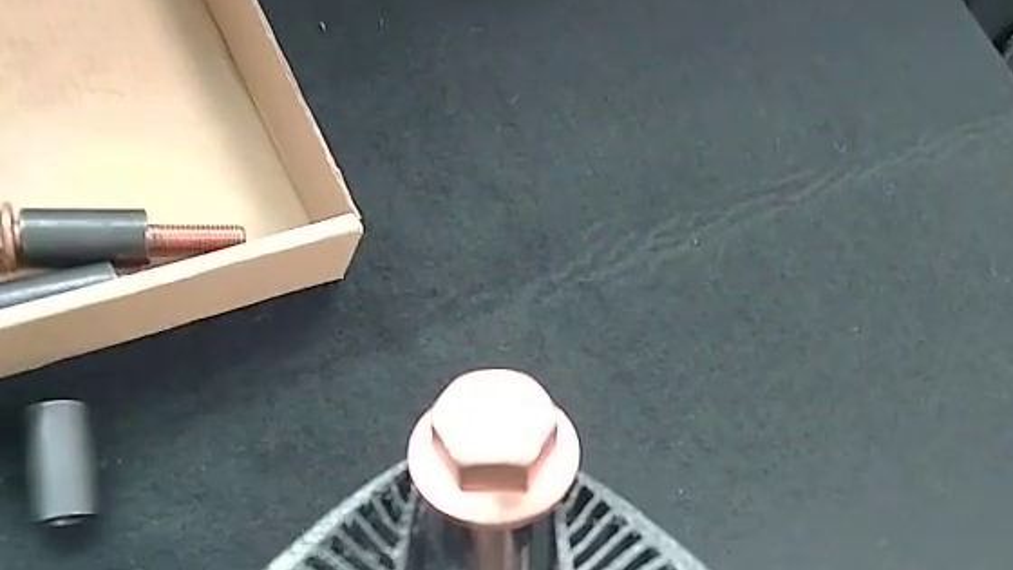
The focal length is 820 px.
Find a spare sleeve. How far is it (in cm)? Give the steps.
Pixel: (58, 460)
Edges: (55, 400), (67, 524)
Size in the image = sqrt((67 - 55)^2 + (524 - 400)^2) = 125 px
True size: about 3.6 cm
Depth = focal length * true size / size in the image = 820 * 3.6 / 125 = 23.6 cm
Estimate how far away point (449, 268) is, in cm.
32.9
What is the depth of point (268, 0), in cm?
33.3
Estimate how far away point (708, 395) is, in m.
0.369
